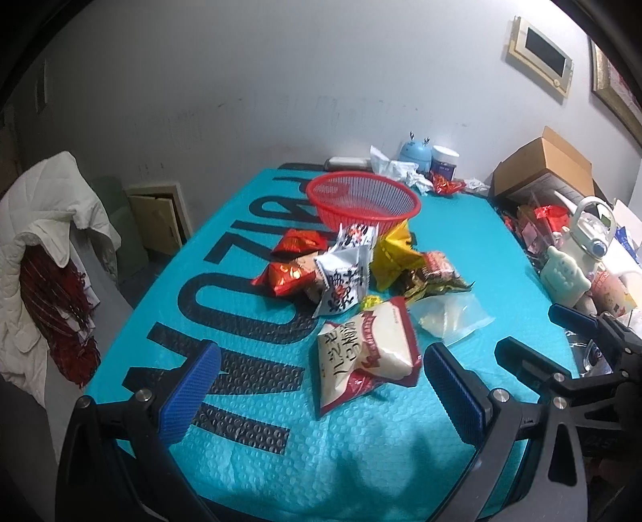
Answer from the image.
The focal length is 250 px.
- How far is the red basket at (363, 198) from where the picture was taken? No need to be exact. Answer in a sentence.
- In this image, the depth of the red basket at (363, 198) is roughly 0.44 m.
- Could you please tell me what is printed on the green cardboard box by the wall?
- The cardboard box by the wall is brown, not green, and no printing can be clearly made out on it.
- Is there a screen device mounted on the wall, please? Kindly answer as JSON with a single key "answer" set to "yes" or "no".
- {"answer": "yes"}
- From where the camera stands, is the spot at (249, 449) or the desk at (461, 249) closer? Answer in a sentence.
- In this photo, of the spot at (249, 449) and the desk at (461, 249), the one closer to the camera is the spot at (249, 449).
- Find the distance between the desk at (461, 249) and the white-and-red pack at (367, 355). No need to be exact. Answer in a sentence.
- Taking depth into account, the desk at (461, 249) and the white-and-red pack at (367, 355) are 0.29 m apart.
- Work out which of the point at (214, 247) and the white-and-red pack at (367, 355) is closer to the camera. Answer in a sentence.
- In this photo, of the point at (214, 247) and the white-and-red pack at (367, 355), the one closer to the camera is the white-and-red pack at (367, 355).
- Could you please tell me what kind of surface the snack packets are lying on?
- They are lying on a table with a bright turquoise covering that has large black lettering.
